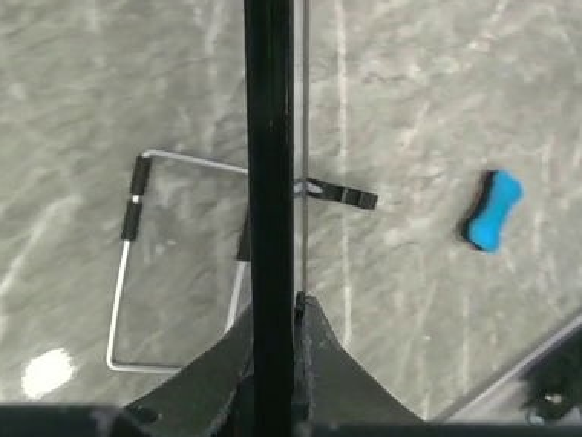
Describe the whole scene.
The camera looks down at a grey, streaked surface, with a black vertical bar and dark gripper parts in front of it. A bent metal wire frame with black sleeves lies partly behind the bar, and a blue and black eraser-like object sits to the right. There is a bright reflection at the lower left and a dark, blurry object in the lower right corner.
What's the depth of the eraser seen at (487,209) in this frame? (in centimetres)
52.0 centimeters
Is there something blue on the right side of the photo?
Yes, there is.
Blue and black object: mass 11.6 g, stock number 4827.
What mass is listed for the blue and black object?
11.6 g
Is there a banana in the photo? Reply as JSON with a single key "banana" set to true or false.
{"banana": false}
